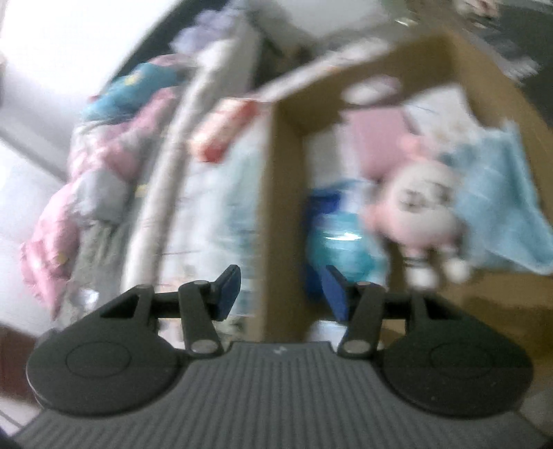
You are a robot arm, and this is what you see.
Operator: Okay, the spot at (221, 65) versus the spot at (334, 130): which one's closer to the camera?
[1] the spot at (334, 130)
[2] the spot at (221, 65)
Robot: 1
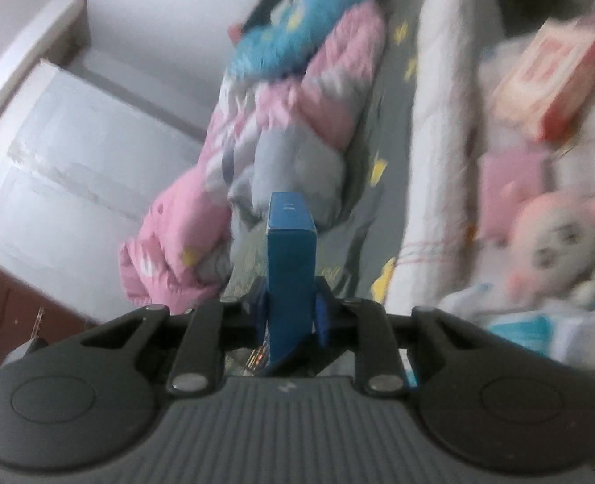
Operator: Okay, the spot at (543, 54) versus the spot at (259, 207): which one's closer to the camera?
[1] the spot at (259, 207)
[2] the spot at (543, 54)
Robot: 2
